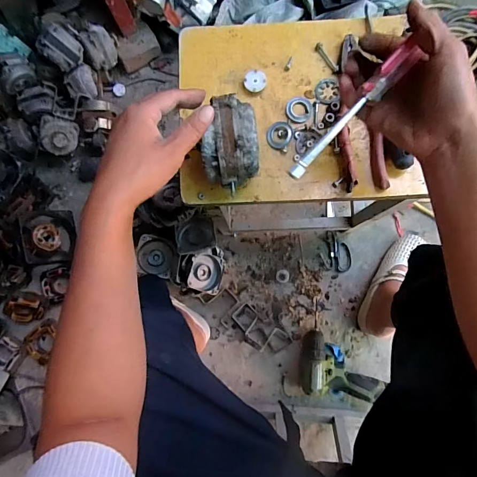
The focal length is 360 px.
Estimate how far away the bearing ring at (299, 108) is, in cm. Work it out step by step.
Edges: (285, 110), (312, 110)
Actual size ≈ 3.4 cm
Size in the image = 312 − 285 = 27 px
Depth = focal length × actual size / size in the image = 360 × 3.4 / 27 = 45.3 cm
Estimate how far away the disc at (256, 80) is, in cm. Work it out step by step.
Edges: (242, 81), (266, 81)
Actual size ≈ 3.0 cm
Size in the image = 266 − 242 = 24 px
Depth = focal length × actual size / size in the image = 360 × 3.0 / 24 = 45.0 cm
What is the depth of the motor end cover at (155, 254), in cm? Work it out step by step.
Edges: (155, 235), (155, 275)
Actual size ≈ 8.7 cm
Size in the image = 275 − 235 = 40 px
Depth = focal length × actual size / size in the image = 360 × 8.7 / 40 = 78.3 cm
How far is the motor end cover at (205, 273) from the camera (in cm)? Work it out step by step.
Edges: (204, 252), (204, 293)
Actual size ≈ 8.8 cm
Size in the image = 293 − 252 = 41 px
Depth = focal length × actual size / size in the image = 360 × 8.8 / 41 = 77.3 cm
